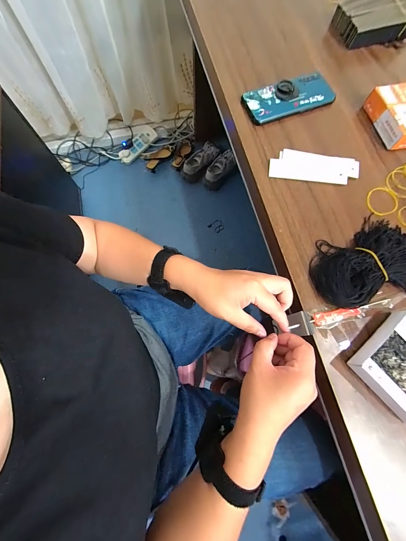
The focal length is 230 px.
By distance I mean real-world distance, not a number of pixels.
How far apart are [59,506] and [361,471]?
0.324 meters

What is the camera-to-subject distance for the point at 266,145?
1.303ft

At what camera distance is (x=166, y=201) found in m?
1.277

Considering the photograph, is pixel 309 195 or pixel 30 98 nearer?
pixel 309 195

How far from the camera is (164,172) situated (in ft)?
4.111

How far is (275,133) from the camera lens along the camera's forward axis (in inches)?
15.99

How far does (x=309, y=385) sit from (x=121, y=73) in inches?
51.54

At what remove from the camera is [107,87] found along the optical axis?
1.056 meters

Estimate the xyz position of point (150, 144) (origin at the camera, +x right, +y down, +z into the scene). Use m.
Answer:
(-0.286, -0.684, 1.257)

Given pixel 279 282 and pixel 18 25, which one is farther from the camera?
pixel 18 25

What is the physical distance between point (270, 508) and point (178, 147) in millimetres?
1695

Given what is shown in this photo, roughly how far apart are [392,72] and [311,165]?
0.320 m

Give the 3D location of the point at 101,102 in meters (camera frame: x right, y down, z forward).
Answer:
(-0.457, -0.752, 1.036)

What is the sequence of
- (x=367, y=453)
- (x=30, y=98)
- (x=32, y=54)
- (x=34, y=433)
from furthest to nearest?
(x=30, y=98) → (x=32, y=54) → (x=367, y=453) → (x=34, y=433)

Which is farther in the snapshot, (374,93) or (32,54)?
(32,54)

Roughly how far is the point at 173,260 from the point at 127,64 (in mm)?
1352

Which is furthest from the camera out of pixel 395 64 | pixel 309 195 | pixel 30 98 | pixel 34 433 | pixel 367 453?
pixel 30 98

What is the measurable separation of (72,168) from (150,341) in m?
1.247

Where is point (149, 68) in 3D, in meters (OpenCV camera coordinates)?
(-0.265, -0.986, 1.141)

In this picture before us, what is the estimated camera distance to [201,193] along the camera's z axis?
123.7cm

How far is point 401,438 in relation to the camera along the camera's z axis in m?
0.279

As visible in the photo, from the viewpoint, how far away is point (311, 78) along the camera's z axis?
43.6 centimetres

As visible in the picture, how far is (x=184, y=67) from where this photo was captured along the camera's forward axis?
3.454 feet
